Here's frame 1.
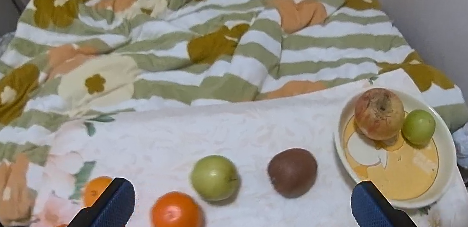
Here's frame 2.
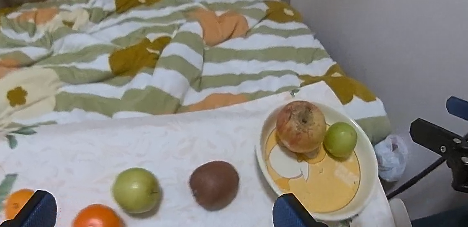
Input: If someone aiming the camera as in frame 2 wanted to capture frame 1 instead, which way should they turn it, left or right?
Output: Left.
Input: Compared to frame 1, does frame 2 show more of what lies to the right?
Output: Yes.
